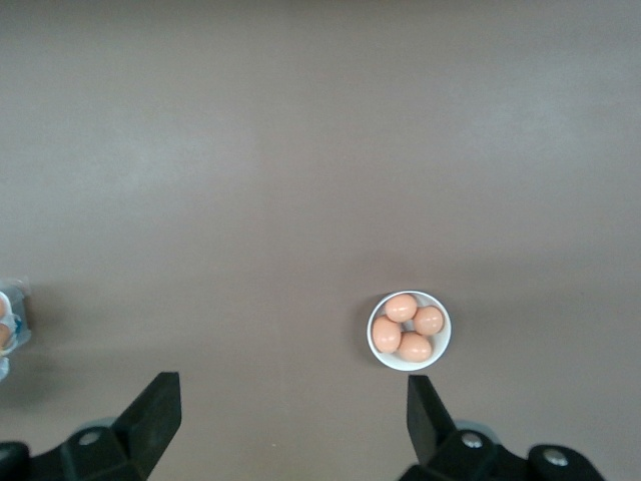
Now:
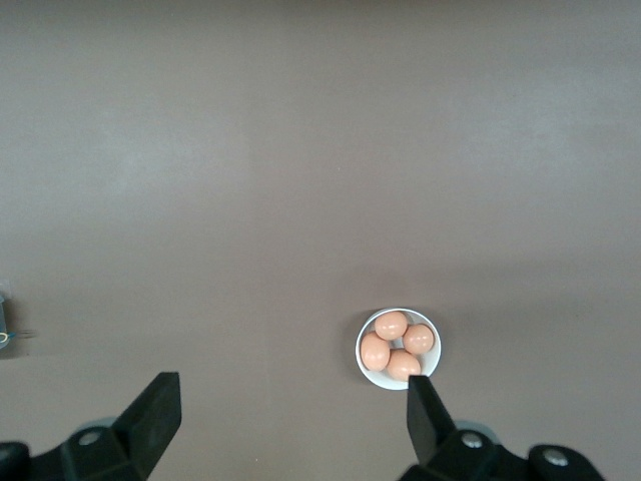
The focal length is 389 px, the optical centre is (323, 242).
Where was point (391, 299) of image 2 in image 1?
[400, 282]
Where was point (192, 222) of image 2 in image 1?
[204, 215]
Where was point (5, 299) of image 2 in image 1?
[25, 295]
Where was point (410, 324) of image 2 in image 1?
[419, 306]
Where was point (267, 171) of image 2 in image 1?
[275, 162]
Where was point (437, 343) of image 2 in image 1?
[446, 324]
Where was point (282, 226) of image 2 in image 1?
[292, 215]
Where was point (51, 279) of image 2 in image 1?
[68, 274]
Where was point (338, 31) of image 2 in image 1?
[339, 23]
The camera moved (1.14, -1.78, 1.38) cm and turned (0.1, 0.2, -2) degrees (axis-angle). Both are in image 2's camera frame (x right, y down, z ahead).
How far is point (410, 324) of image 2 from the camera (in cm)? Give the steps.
Same point in image 1: (419, 306)
Lens distortion: small
Without the rotation = (419, 306) rotated by (-0.1, -0.2, 2) degrees = (415, 310)
Parallax in y = 310 - 324 = -14 px
Pixels from centre = 310 - 242 = 68 px
Depth = (focal length * move down - pixels from centre * move ahead) / parallax = (389 * (-1.78) - 68 * 1.38) / (-14) = (-692.42 - 93.84) / (-14) = -786.26 / (-14) = 56.2 cm
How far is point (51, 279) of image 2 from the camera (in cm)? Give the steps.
Same point in image 1: (68, 274)
Lens distortion: small
Without the rotation = (68, 274) rotated by (-0.1, -0.2, 2) degrees = (65, 266)
Parallax in x = 65 - 51 = 14 px
Pixels from centre = 65 - 323 = -258 px
Depth = (focal length * move right - pixels from centre * move ahead) / parallax = (389 * 1.14 - (-258) * 1.38) / 14 = (443.46 - (-356.04)) / 14 = 799.5 / 14 = 57.1 cm
